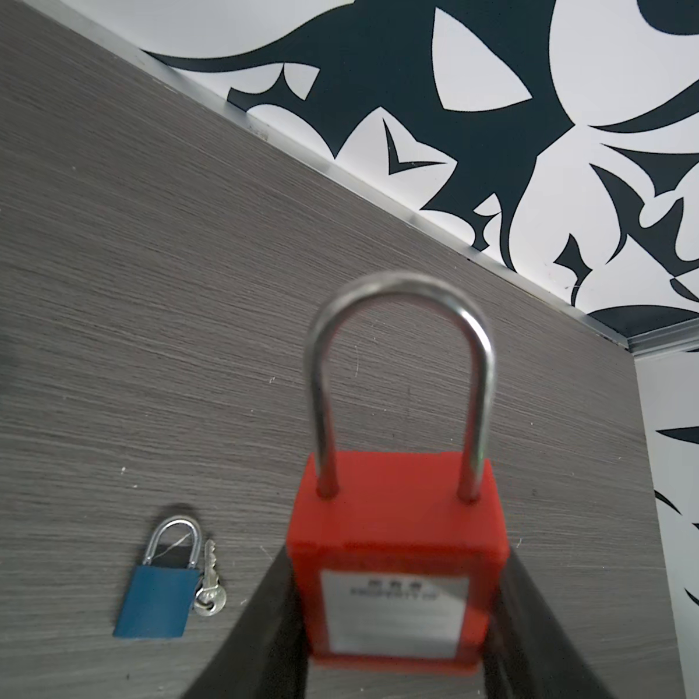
Prompt: If a scanner moves across this frame right to left, which of the blue padlock at pixel 161,588 or the shackle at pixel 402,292 gets scanned earlier?
Response: the shackle

Prompt: Scanning the image like a line of English text, which would you come to first, the shackle or the blue padlock at pixel 161,588?
Response: the blue padlock

Prompt: Taking image rows numbered from the bottom, is the row of the blue padlock at pixel 161,588 minus the row of the shackle negative or positive?
Response: negative

Prompt: If the gripper always grabs whichever remaining object is closest to the camera, would it grab the blue padlock at pixel 161,588 earlier than the shackle?
Response: no

